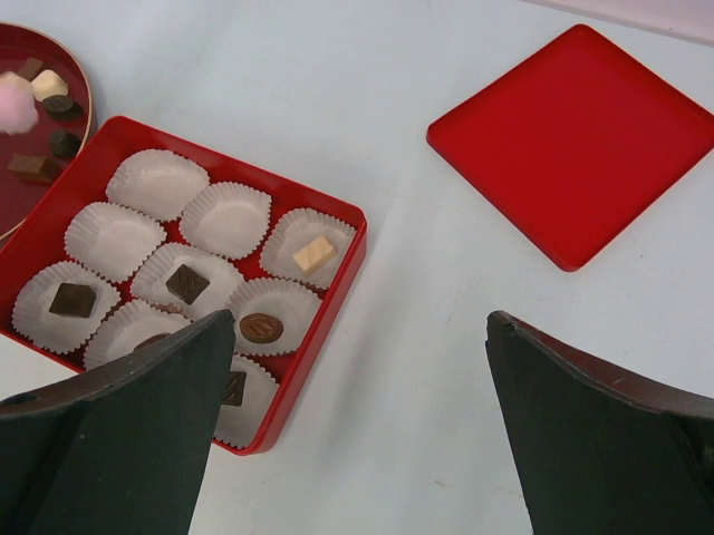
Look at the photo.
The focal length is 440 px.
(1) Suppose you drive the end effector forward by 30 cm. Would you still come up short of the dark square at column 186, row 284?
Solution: No.
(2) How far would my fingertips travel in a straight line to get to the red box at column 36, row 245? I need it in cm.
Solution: Approx. 33.5 cm.
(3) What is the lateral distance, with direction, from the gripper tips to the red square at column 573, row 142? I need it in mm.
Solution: Right: 214 mm.
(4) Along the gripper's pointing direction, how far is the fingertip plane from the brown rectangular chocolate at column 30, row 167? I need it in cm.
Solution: Approx. 25.1 cm.
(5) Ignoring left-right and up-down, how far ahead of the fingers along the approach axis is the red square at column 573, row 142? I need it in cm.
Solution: Approx. 29.2 cm.
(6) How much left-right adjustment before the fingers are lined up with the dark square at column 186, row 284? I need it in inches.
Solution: Left: 5.8 in.
